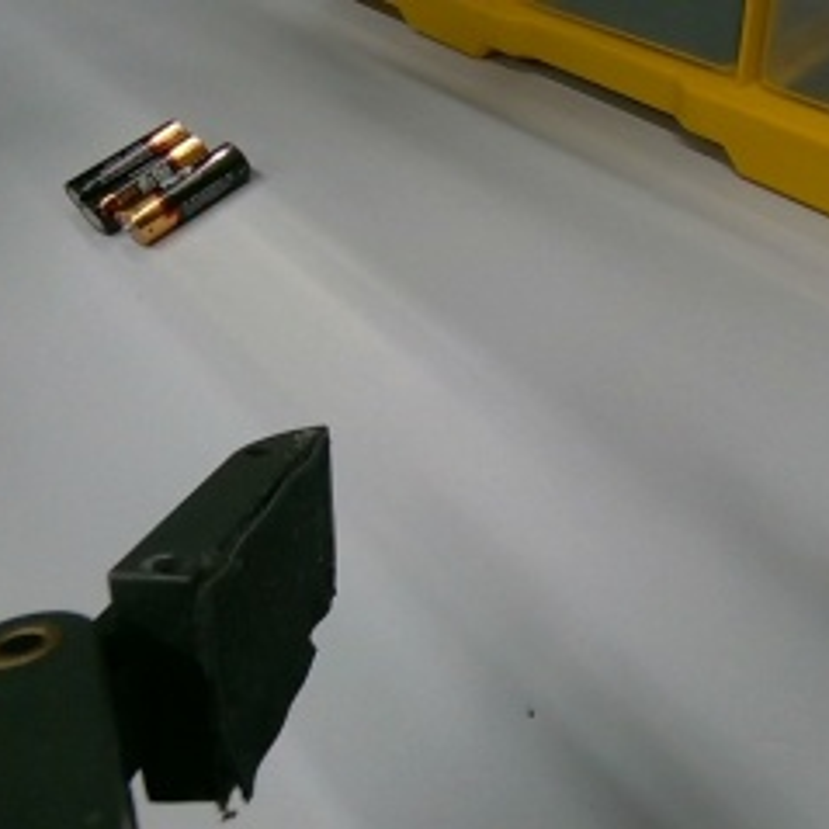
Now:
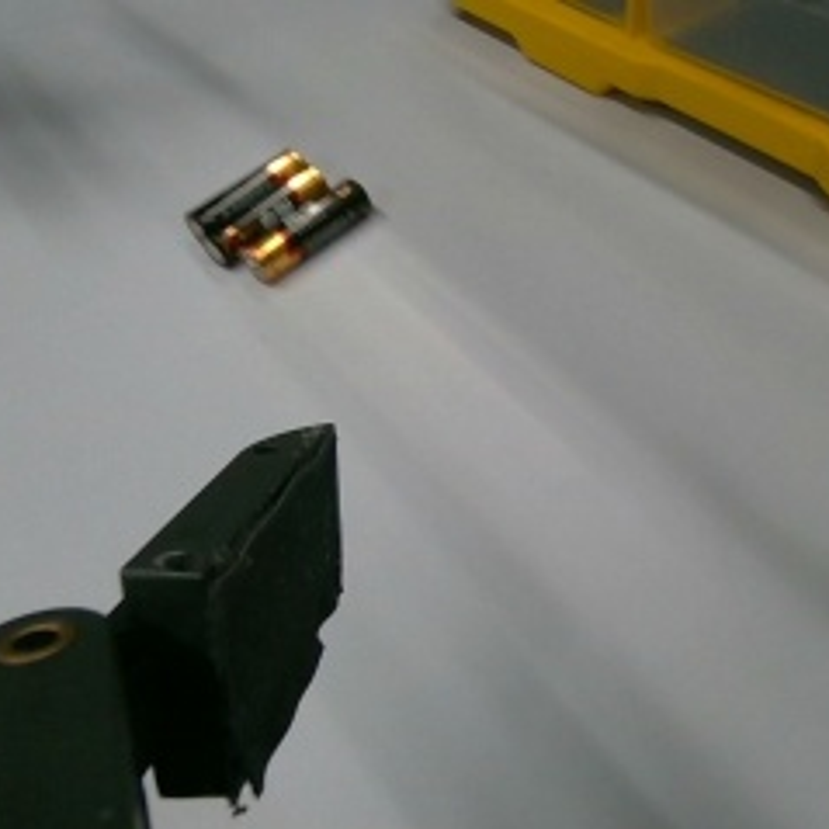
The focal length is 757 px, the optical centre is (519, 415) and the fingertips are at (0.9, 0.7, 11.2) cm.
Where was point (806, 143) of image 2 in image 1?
[663, 83]
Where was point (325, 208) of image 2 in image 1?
[203, 171]
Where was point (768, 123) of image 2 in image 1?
[627, 66]
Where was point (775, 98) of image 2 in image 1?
[633, 43]
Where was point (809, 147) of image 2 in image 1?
[667, 86]
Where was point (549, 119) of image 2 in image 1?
[431, 83]
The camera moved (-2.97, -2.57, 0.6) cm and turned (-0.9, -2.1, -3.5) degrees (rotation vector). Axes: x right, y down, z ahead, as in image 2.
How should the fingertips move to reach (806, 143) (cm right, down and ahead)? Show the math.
Same point in image 1: (663, 83)
Lens distortion: small
With the camera's turn undone = (663, 83) rotated by (0.9, 2.1, 3.5) degrees = (714, 76)
Shift in x = 714 − 806 = -92 px
Pixels from centre = 714 − 519 = 195 px
Depth = (focal length × move right − pixels from centre × move ahead) ÷ shift = (757 × (-2.97) − 195 × 0.6) ÷ (-92) = (-2248.29 − 117) ÷ (-92) = -2365.29 ÷ (-92) = 25.7 cm
Right of the camera = (x − centre x) × depth ÷ focal length = (806 − 519) × 25.7 ÷ 757 = 9.7 cm
Down from the camera = (y − centre y) × depth ÷ focal length = (143 − 415) × 25.7 ÷ 757 = -9.2 cm
From the fingertips = (right, down, depth) − fingertips = (9.7, -9.2, 25.7) − (0.9, 0.7, 11.2) = (8.8, -9.9, 14.5) cm
Between the fingers? no
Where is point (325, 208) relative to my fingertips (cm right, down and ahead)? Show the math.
Same point in image 1: (203, 171)
Lens distortion: small
With the camera's turn undone = (203, 171) rotated by (0.9, 2.1, 3.5) degrees = (249, 143)
Shift in x = 249 − 325 = -76 px
Pixels from centre = 249 − 519 = -270 px
Depth = (focal length × move right − pixels from centre × move ahead) ÷ shift = (757 × (-2.97) − (-270) × 0.6) ÷ (-76) = (-2248.29 − (-162)) ÷ (-76) = -2086.29 ÷ (-76) = 27.5 cm
Right of the camera = (x − centre x) × depth ÷ focal length = (325 − 519) × 27.5 ÷ 757 = -7.0 cm
Down from the camera = (y − centre y) × depth ÷ focal length = (208 − 415) × 27.5 ÷ 757 = -7.5 cm
From the fingertips = (right, down, depth) − fingertips = (-7.0, -7.5, 27.5) − (0.9, 0.7, 11.2) = (-7.9, -8.2, 16.3) cm
Between the fingers? no
